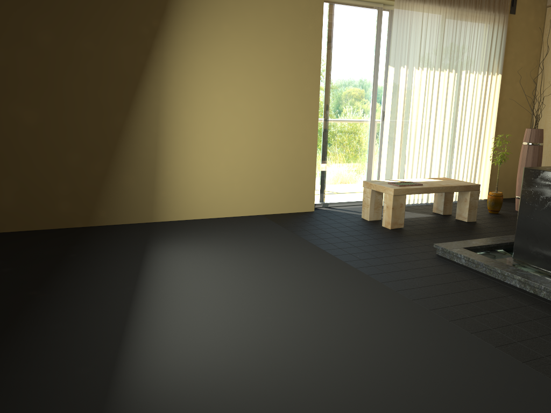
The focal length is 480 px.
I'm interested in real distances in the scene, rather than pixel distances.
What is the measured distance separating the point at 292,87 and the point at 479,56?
8.30 ft

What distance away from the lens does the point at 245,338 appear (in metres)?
2.37

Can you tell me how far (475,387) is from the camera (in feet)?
6.57

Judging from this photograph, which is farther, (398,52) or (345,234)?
(398,52)

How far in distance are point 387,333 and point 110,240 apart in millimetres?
2500

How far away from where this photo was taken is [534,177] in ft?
11.3

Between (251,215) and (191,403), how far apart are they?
3247mm

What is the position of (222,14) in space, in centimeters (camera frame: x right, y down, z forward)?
(-50, -176, 452)

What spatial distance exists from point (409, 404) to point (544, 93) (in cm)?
576

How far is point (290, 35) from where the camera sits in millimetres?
4838

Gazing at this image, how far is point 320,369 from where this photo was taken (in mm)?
2103

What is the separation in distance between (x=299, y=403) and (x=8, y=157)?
3.39 metres

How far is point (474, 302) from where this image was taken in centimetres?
290

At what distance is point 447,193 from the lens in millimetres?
5292

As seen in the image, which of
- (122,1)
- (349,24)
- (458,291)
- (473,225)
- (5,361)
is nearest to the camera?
(5,361)

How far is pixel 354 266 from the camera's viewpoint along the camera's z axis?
3.50 m

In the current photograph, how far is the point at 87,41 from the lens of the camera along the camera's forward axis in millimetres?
4106

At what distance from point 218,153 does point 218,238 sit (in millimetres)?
1020

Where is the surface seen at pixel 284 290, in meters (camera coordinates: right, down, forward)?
(0.06, 0.57, 3.01)

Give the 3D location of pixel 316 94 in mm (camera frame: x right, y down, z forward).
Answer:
(438, -1112, 5080)

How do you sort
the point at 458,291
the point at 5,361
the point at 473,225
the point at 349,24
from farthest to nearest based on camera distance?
the point at 349,24 > the point at 473,225 > the point at 458,291 > the point at 5,361

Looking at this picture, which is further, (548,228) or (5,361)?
(548,228)

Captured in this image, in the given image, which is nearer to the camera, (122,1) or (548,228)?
(548,228)
